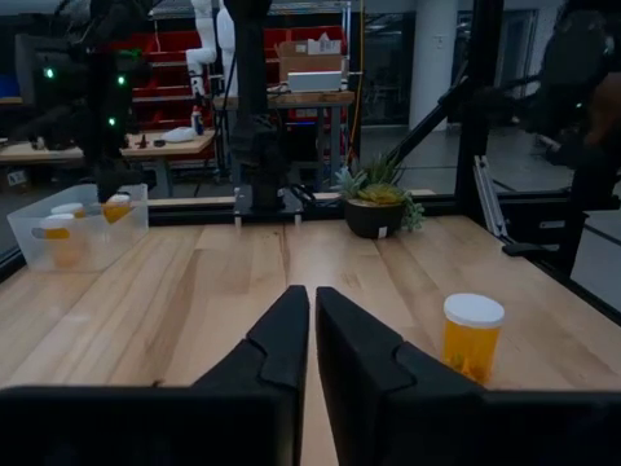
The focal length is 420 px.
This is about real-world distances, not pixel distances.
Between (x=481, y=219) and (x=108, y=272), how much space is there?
612 millimetres

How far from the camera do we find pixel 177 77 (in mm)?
3387

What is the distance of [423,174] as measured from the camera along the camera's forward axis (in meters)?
3.327

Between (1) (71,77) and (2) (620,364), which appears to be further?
(1) (71,77)

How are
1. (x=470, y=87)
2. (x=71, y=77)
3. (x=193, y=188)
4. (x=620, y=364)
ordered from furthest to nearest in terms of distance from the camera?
(x=193, y=188), (x=470, y=87), (x=71, y=77), (x=620, y=364)

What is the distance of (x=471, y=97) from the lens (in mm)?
707

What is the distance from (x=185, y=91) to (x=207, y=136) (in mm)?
1514

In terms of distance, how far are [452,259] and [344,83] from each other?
6.564ft

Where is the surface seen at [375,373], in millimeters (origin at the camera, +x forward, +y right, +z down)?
(65, 10, 21)

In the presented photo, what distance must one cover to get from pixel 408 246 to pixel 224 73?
6.177 feet

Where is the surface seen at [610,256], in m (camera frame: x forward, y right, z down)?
(2.422, 1.653, 0.134)

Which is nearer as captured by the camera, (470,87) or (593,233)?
(470,87)

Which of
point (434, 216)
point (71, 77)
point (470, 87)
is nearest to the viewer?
point (71, 77)

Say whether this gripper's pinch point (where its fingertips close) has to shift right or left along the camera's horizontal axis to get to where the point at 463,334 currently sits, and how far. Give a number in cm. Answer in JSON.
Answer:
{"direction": "right", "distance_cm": 12.0}

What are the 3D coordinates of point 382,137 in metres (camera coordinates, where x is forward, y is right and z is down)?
(4.442, 0.740, -0.990)

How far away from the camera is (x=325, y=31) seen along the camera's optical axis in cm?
342.8

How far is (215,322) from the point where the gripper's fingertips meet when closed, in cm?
36.2

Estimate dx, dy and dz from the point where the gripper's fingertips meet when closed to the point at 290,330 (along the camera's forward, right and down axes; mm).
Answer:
(-32, -6, -2)

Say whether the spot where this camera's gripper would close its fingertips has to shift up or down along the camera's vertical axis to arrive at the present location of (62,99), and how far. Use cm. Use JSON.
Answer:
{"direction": "up", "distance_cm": 17.7}

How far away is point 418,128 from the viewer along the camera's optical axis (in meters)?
0.754

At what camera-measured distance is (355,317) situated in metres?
0.085

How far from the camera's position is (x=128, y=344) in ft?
1.338

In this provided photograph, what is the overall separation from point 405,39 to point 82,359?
486.0 cm

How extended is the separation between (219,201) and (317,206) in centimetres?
19.7

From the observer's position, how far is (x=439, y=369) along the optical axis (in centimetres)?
6.5

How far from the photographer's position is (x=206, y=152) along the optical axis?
1.989m

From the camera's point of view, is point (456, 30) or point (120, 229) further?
point (456, 30)
